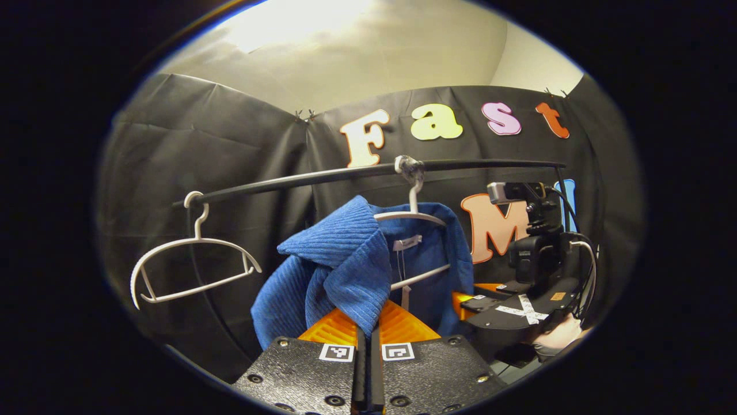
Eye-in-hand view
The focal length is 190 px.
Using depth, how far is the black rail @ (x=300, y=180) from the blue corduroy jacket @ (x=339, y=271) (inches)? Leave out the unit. 6.1
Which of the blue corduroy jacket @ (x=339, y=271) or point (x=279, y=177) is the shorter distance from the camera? blue corduroy jacket @ (x=339, y=271)
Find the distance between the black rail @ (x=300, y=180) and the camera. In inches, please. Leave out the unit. 8.6
